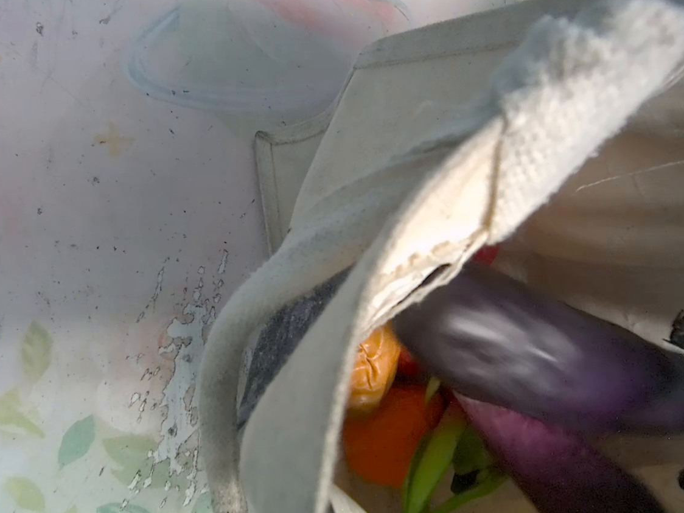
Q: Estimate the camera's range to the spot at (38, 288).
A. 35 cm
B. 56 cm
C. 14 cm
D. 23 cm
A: D. 23 cm
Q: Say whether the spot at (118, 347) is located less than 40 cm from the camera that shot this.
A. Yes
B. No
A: A. Yes
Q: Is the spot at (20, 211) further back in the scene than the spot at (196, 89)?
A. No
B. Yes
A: A. No
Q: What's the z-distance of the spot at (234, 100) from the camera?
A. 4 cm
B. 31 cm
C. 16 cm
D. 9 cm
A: B. 31 cm
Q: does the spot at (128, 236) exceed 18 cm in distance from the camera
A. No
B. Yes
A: B. Yes
